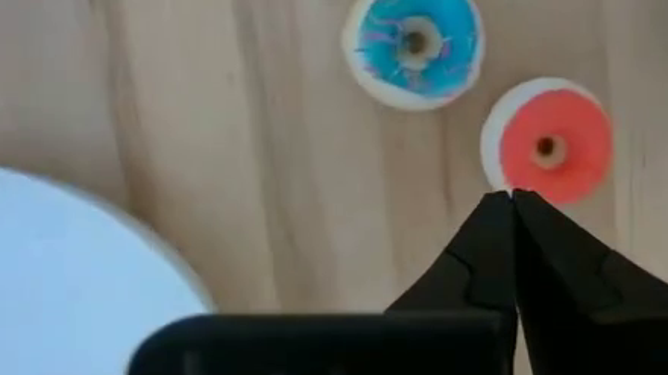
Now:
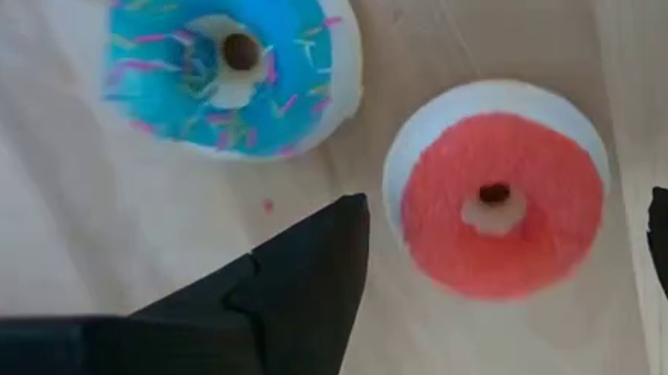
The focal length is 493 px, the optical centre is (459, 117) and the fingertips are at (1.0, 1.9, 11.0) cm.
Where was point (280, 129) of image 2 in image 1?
[446, 81]
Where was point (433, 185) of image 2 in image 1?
[520, 132]
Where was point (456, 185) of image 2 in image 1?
[532, 133]
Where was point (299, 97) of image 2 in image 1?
[459, 67]
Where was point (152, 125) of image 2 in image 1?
[374, 70]
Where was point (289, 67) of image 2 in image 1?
[457, 49]
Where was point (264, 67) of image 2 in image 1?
[437, 50]
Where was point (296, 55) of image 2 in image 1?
[463, 44]
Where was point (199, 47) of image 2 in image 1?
[400, 35]
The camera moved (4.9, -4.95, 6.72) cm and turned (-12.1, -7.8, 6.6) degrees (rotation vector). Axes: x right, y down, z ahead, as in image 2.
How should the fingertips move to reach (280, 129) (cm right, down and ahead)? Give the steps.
In image 1: (446, 81)
Lens distortion: small
Corrected for the turn = (446, 81) rotated by (12.1, 7.8, -6.6) degrees = (504, -29)
Disparity in x = 504 - 280 = 224 px
Pixels from centre = 504 - 459 = 45 px
Depth = (focal length · move right - pixels from centre · move ahead) / disparity = (493 · 4.9 - 45 · 6.72) / 224 = (2415.7 - 302.4) / 224 = 2113.3 / 224 = 9.4 cm
Right of the camera = (x - centre x) · depth / focal length = (280 - 459) · 9.4 / 493 = -3.4 cm
Down from the camera = (y - centre y) · depth / focal length = (129 - 117) · 9.4 / 493 = 0.2 cm
From the fingertips = (right, down, depth) - fingertips = (-3.4, 0.2, 9.4) - (1.0, 1.9, 11.0) = (-4.4, -1.7, -1.6) cm
Between the fingers? no
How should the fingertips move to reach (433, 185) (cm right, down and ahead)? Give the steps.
In image 1: (520, 132)
Lens distortion: small
Corrected for the turn = (520, 132) rotated by (12.1, 7.8, -6.6) degrees = (587, 14)
Disparity in y = 14 - 185 = -171 px
Pixels from centre = 14 - 117 = -103 px
Depth = (focal length · move down - pixels from centre · move ahead) / disparity = (493 · (-4.95) - (-103) · 6.72) / (-171) = (-2440.35 - (-692.16)) / (-171) = -1748.19 / (-171) = 10.2 cm
Right of the camera = (x - centre x) · depth / focal length = (433 - 459) · 10.2 / 493 = -0.5 cm
Down from the camera = (y - centre y) · depth / focal length = (185 - 117) · 10.2 / 493 = 1.4 cm
From the fingertips = (right, down, depth) - fingertips = (-0.5, 1.4, 10.2) - (1.0, 1.9, 11.0) = (-1.5, -0.5, -0.8) cm
Between the fingers? yes
